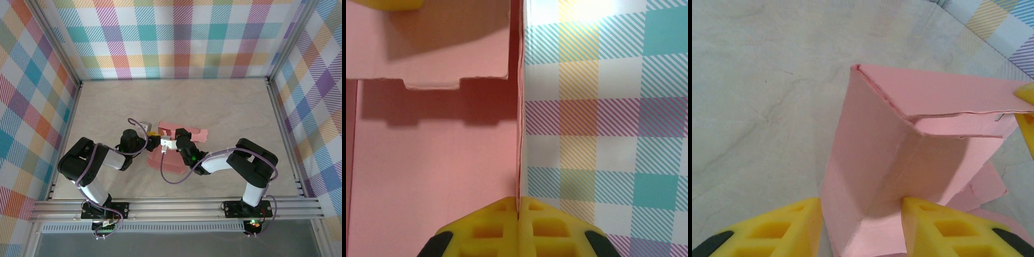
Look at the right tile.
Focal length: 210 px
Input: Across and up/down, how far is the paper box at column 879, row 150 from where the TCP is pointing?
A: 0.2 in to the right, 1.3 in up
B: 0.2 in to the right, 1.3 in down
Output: A: 0.2 in to the right, 1.3 in up
